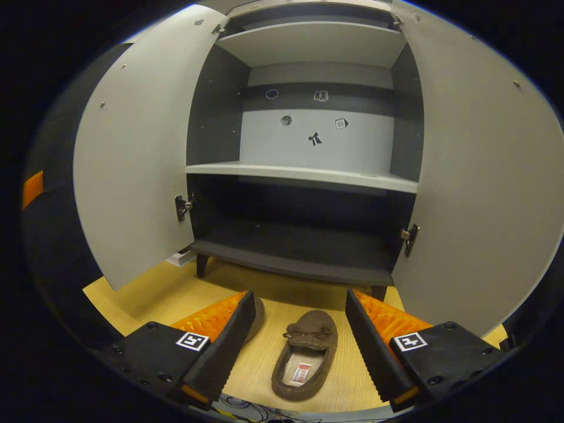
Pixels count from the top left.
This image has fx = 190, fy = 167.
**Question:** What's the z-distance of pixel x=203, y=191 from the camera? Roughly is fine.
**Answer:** It's 44 cm away.

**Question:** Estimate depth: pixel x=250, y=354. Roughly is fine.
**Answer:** About 23 cm from the camera.

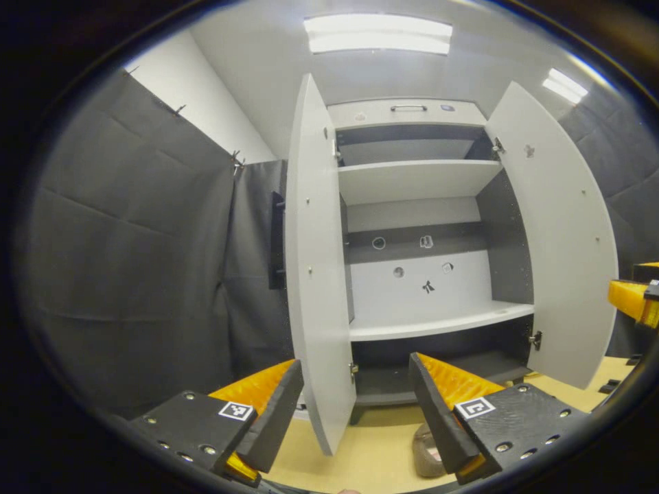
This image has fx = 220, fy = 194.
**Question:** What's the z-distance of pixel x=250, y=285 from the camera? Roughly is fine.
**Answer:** It's 126 cm away.

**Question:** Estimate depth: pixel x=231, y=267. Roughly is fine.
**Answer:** About 129 cm from the camera.

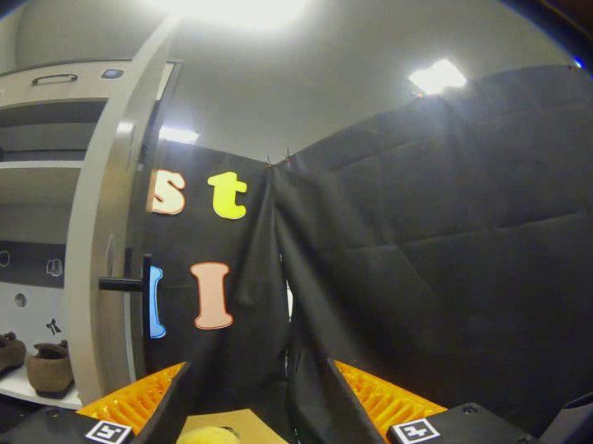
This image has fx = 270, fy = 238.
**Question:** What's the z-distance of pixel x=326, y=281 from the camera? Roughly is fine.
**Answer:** It's 105 cm away.

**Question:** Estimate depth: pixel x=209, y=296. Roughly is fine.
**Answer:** About 114 cm from the camera.

